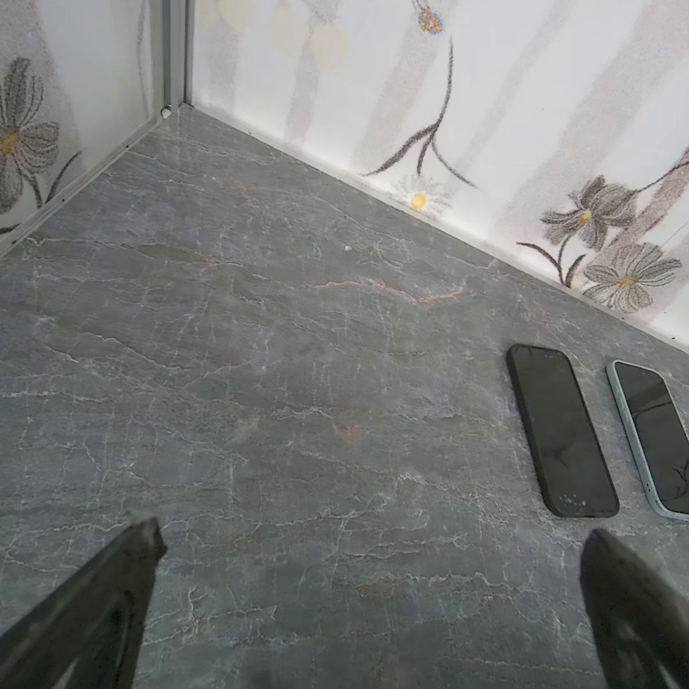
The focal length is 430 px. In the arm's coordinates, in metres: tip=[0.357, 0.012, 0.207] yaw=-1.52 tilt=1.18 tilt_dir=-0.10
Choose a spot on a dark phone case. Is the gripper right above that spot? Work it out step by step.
Dark phone case: at (537, 459)
Going straight down, the gripper lands at: (237, 626)
Error right in the picture ≈ 0.231 m
Error up in the picture ≈ 0.113 m
Picture right, in the arm's axes = (cos(yaw), sin(yaw)) = (cos(-1.52), sin(-1.52)) = (0.051, -0.999)
Picture up, in the arm's axes = (-sin(yaw), cos(yaw)) = (0.999, 0.051)
Move = error right · picture right + error up · picture up = 0.231 · (0.051, -0.999) + 0.113 · (0.999, 0.051) = (0.125, -0.225) m
Goal = tip + move = (0.357, 0.012) + (0.125, -0.225) = (0.482, -0.213) m
Distance to move = √(0.125² + (-0.225)²) = 0.257 m
Lined up (within 0.02 m)? 0.257 ≥ 0.02, so no
